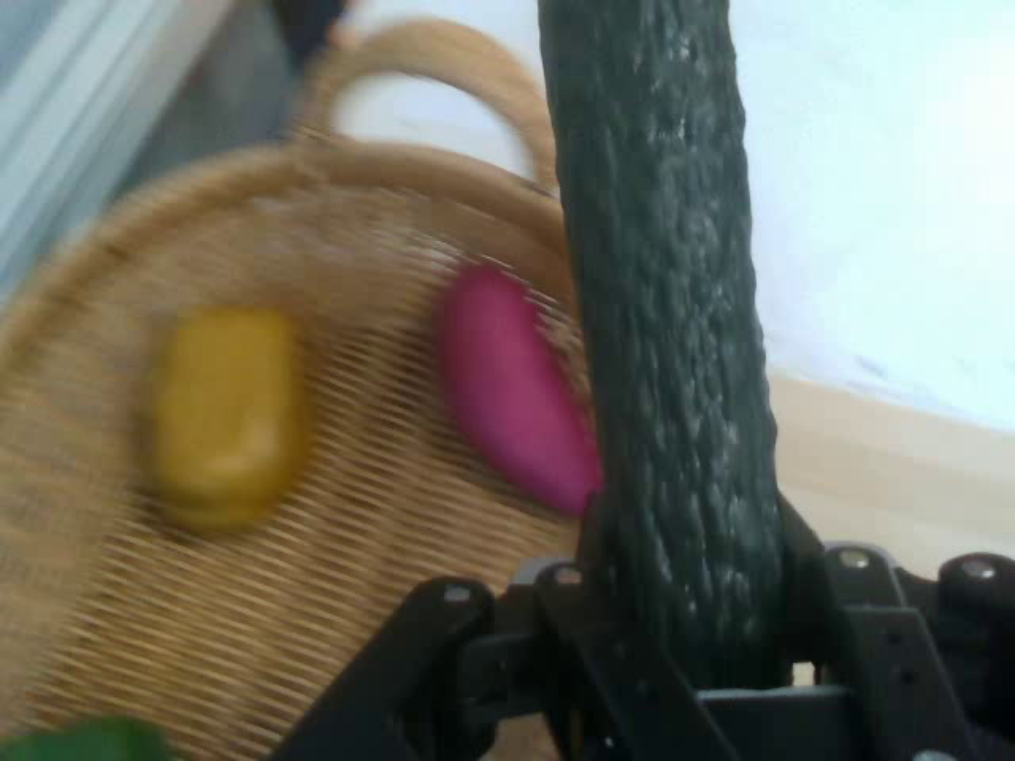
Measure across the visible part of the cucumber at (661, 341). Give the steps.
Actual span ≈ 2.6 cm
Edges: (588, 351), (760, 330)
Span in pixels = √((760 - 588)² + (351 - 330)²) = 173 px
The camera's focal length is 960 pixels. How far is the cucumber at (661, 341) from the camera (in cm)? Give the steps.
Distance from the camera = focal length × actual span / span in pixels = 960 × 2.6 / 173 = 14.4 cm
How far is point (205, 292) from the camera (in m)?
0.391
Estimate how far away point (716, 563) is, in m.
0.138
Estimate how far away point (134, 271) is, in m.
0.374
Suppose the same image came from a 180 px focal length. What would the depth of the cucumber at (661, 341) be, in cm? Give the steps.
Distance from the camera = focal length × actual span / span in pixels = 180 × 2.6 / 173 = 2.7 cm
